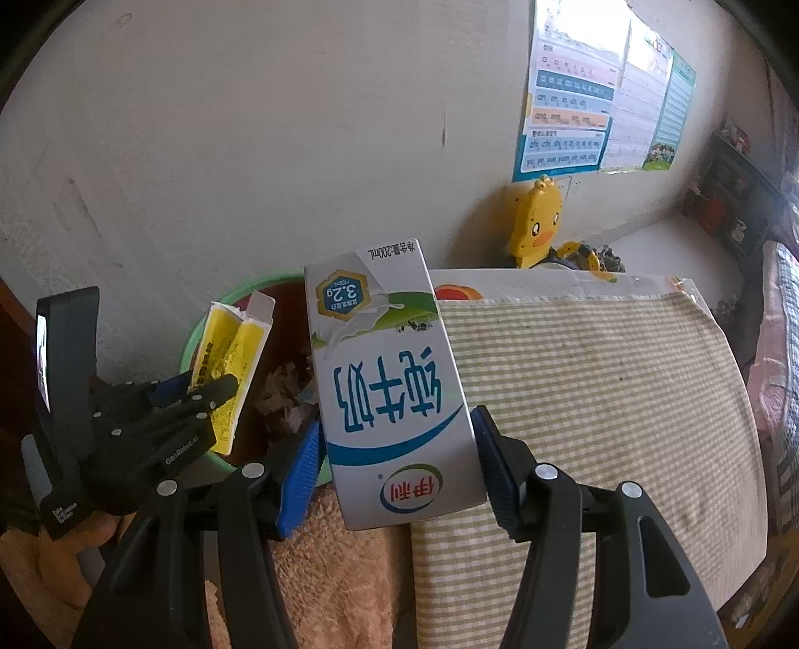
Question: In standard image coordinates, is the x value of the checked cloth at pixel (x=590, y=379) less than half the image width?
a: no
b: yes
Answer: a

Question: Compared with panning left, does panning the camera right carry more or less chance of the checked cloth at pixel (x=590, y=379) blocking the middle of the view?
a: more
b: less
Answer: a

